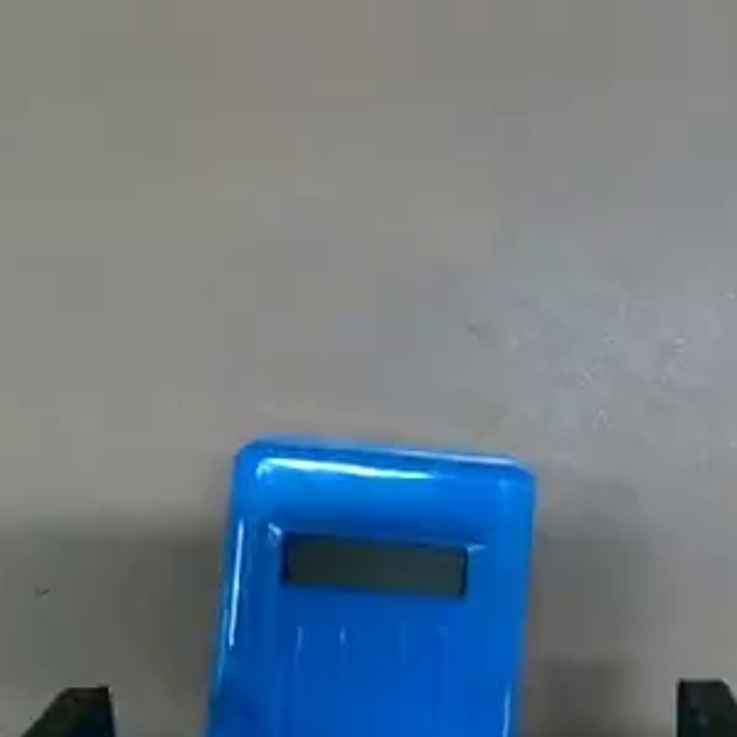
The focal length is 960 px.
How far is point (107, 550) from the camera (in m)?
0.190
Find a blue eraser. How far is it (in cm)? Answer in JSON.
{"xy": [363, 708], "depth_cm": 15.1}
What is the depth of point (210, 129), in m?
0.201
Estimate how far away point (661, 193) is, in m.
0.196
